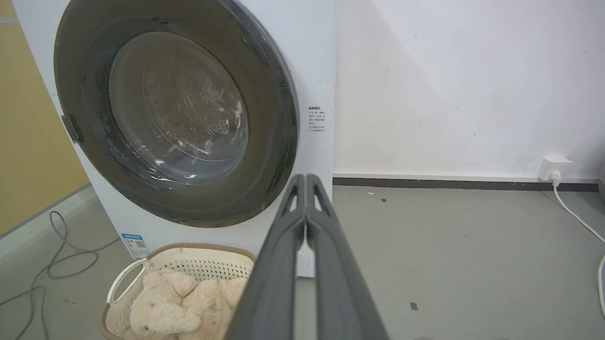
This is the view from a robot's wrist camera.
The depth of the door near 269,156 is 43 centimeters.
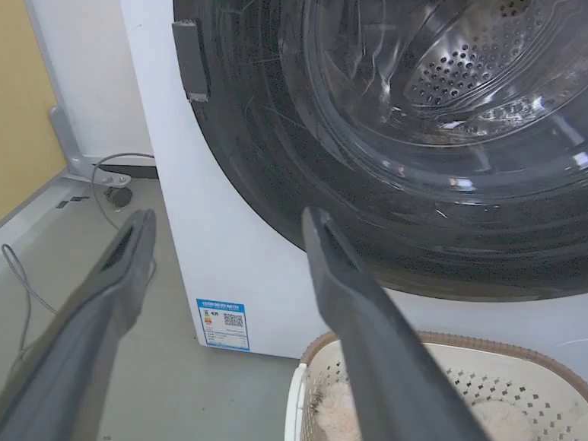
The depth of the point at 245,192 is 35 centimeters.
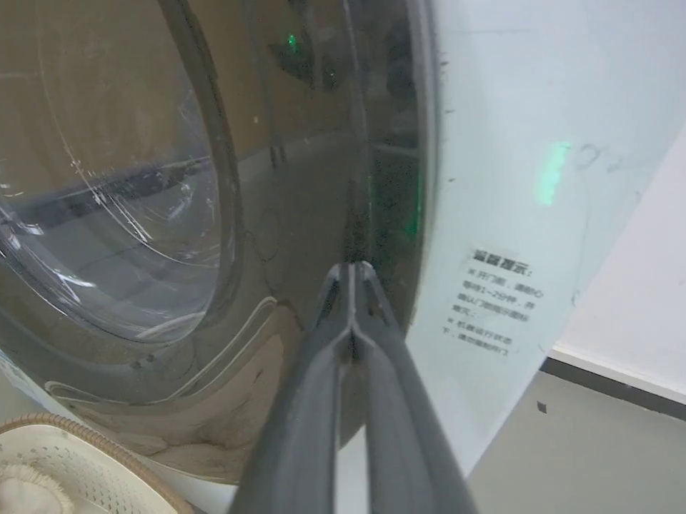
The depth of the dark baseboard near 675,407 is 67 centimeters.
